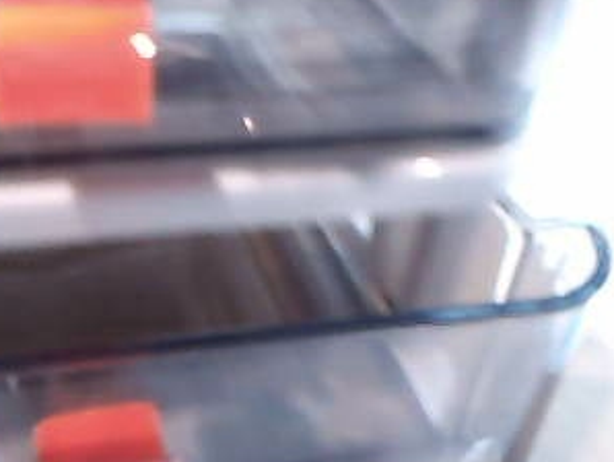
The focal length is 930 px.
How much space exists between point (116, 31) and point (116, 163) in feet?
0.060

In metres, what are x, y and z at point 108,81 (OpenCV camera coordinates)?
(-0.022, -0.017, 0.103)

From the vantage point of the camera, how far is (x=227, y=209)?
11.7cm

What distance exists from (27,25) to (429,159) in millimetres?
55

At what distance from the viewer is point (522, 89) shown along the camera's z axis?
134 mm

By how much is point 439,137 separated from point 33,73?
5.5cm

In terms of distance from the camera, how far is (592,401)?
0.177 metres

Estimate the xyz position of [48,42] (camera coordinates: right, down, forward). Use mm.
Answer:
(-28, -21, 100)

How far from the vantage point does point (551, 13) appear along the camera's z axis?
0.132 meters

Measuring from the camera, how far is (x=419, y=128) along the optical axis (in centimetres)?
12.6

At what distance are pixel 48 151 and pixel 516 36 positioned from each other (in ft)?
0.217

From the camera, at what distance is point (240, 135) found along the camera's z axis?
0.116 meters

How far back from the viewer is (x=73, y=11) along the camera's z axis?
101mm

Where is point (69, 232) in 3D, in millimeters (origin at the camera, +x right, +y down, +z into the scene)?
(-29, 0, 110)

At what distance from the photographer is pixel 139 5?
10.3 cm

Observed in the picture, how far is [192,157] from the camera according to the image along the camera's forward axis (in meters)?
0.116
